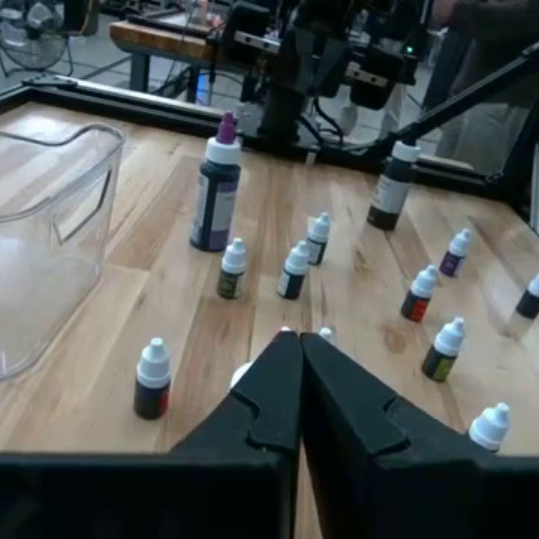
**What is the Euclidean distance from the gripper fingertips to the small bottle near (442, 354)?**
Approx. 25.2 centimeters.

**how far sideways is the white cap near (156, 357) from the tool tip**
Left: 6.5 centimeters.

**How far past the fingertips, in the pointing direction, is the white cap near (156, 357)?**
Approx. 12.3 centimeters.

